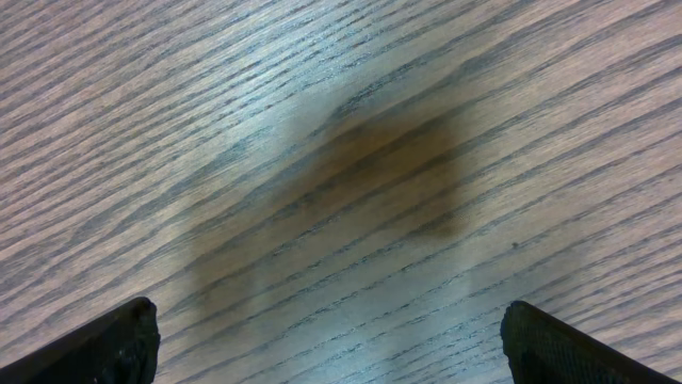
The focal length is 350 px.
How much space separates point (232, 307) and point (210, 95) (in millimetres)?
78

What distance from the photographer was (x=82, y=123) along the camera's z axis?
0.391 ft

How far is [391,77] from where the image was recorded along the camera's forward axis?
0.370 ft

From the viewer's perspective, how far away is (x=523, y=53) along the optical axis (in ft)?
0.360

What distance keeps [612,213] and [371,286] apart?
88 millimetres

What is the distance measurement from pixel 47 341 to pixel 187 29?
0.439 feet

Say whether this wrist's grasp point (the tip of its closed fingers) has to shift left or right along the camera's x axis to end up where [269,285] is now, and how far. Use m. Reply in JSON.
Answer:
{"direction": "left", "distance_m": 0.026}

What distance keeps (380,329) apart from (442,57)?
0.099 meters

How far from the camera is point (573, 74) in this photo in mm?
111

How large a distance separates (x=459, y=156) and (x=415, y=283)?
0.048m

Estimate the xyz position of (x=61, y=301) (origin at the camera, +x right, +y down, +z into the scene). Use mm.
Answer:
(-108, 43, 133)

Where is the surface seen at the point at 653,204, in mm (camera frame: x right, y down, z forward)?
(109, 5, 118)

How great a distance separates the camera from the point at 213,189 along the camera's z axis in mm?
122

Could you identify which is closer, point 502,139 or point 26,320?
point 502,139

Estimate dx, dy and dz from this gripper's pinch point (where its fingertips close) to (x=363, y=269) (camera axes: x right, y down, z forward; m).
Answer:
(0.010, -0.006, 0.031)

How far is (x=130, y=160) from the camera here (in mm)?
121

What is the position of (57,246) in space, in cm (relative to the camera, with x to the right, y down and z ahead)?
(-10.6, 2.1, 12.9)

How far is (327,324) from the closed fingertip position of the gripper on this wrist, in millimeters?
40

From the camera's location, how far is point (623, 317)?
12.7 cm

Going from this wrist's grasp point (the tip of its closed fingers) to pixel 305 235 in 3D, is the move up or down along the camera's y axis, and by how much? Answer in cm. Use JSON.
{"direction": "up", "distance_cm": 1.9}

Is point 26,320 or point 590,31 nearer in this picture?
point 590,31

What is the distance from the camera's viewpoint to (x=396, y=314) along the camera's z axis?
129 mm

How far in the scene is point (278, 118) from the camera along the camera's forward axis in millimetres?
117

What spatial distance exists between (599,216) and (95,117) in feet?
0.586
